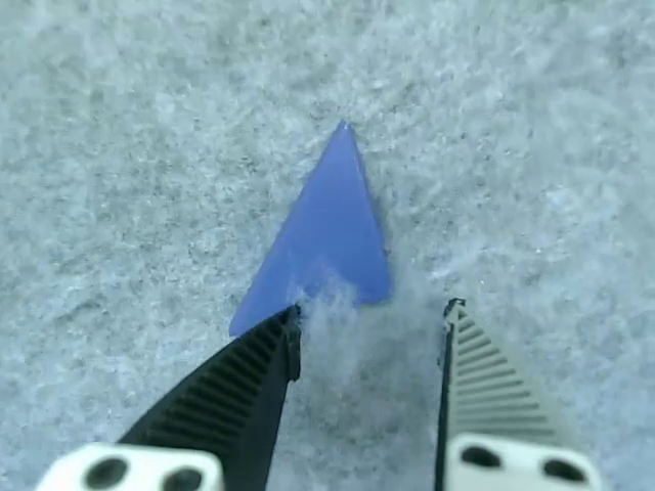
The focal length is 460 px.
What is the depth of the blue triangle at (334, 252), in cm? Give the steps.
Physical size ≈ 3.3 cm
Edges: (282, 225), (392, 283)
Size in the image = sqrt((392 - 282)^2 + (283 - 225)^2) = 124 px
Depth = focal length * physical size / size in the image = 460 * 3.3 / 124 = 12.2 cm
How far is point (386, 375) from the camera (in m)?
0.143
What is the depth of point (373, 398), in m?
0.147
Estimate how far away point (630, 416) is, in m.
0.154
